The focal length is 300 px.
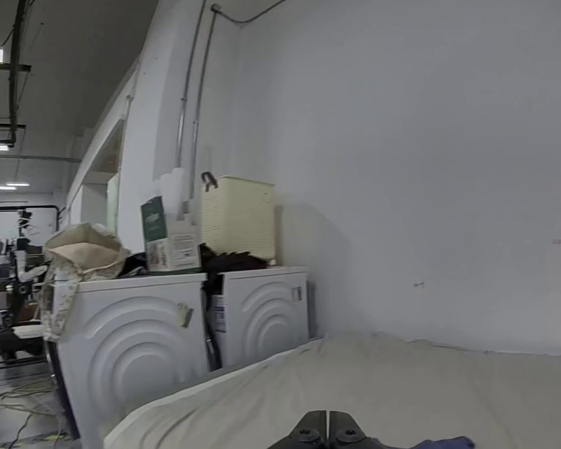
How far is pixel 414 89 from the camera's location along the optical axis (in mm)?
1358

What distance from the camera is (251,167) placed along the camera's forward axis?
7.111 ft

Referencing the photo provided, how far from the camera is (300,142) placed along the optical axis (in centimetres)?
186.2

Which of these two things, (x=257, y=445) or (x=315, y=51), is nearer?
(x=257, y=445)

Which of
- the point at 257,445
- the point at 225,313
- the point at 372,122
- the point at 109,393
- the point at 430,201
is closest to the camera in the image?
the point at 257,445

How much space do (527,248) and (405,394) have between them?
83.1 cm

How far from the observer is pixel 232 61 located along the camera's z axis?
8.019 ft

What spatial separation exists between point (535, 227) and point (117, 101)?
153.50 inches

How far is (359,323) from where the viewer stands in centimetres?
144.5

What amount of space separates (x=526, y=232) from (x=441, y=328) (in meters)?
0.58

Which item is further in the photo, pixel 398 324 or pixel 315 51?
pixel 315 51

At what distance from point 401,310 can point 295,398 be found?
0.82 m

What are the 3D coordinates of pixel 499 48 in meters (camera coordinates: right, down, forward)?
(0.994, -0.942, 1.045)

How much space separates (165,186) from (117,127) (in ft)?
7.46

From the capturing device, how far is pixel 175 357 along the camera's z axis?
0.96 meters

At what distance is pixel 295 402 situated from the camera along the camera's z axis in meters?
0.66

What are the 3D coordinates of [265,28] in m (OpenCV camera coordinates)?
(-0.197, -1.717, 2.296)

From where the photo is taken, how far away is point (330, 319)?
1.57 meters

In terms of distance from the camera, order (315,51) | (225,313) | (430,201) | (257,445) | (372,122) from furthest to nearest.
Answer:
1. (315,51)
2. (372,122)
3. (430,201)
4. (225,313)
5. (257,445)

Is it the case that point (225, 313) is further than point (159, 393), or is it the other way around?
point (225, 313)

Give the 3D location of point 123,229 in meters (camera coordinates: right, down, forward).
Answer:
(-1.306, -0.003, 2.301)

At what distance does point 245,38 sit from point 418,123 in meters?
1.97

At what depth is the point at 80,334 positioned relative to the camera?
0.74 metres
